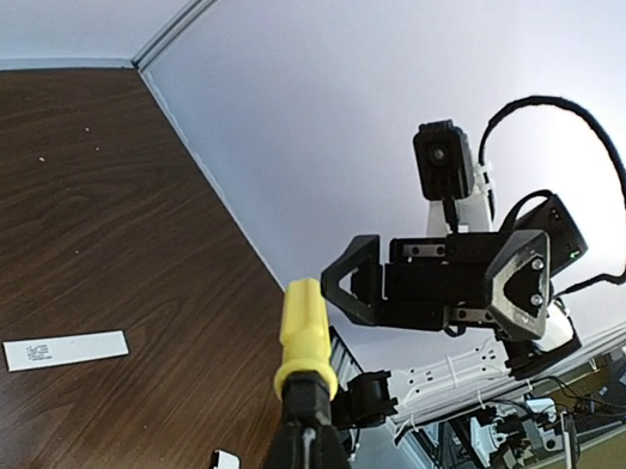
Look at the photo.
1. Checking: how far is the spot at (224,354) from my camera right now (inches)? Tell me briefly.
Along the camera's viewing axis, the spot at (224,354) is 22.1 in out.
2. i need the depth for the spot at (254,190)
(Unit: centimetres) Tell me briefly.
The z-distance from the camera to the spot at (254,190) is 79.5 cm.
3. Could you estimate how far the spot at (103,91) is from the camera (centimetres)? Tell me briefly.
The spot at (103,91) appears at a camera distance of 60.0 cm.
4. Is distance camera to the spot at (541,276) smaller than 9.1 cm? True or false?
false
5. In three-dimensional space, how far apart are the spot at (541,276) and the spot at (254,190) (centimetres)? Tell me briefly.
The distance of the spot at (541,276) from the spot at (254,190) is about 64.5 cm.
